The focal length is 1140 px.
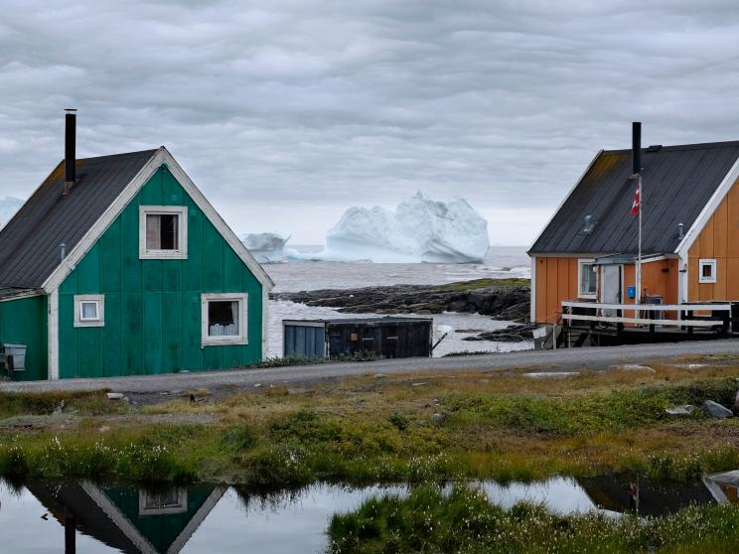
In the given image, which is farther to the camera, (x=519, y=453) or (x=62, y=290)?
(x=62, y=290)

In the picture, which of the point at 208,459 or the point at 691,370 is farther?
the point at 691,370

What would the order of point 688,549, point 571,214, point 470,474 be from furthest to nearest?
point 571,214
point 470,474
point 688,549

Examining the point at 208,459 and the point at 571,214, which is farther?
the point at 571,214

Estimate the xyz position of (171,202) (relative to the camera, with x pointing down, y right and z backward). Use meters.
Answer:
(-2.09, -5.54, -31.66)

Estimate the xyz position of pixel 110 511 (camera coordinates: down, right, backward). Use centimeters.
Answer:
(308, -340, -1486)

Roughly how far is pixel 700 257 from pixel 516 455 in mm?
24883

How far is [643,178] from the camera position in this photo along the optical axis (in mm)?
43565

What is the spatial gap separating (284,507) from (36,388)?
10.00 m

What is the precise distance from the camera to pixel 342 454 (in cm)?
1715

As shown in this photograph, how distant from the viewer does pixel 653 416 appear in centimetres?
2009

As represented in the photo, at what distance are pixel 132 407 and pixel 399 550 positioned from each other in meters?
9.54

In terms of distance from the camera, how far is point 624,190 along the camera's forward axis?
43.9 metres

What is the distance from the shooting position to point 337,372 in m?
26.6

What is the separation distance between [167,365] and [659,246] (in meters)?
18.2

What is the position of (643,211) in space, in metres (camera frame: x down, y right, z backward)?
(-2.38, 10.03, -41.84)

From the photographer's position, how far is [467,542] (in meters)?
12.8

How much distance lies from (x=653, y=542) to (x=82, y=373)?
20.9 metres

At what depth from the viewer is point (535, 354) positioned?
31210 millimetres

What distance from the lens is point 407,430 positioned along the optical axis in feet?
60.2

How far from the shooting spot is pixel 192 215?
3198 cm

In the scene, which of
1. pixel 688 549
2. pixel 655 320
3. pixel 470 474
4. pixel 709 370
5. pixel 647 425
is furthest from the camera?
pixel 655 320

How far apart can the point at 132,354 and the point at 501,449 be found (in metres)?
15.8
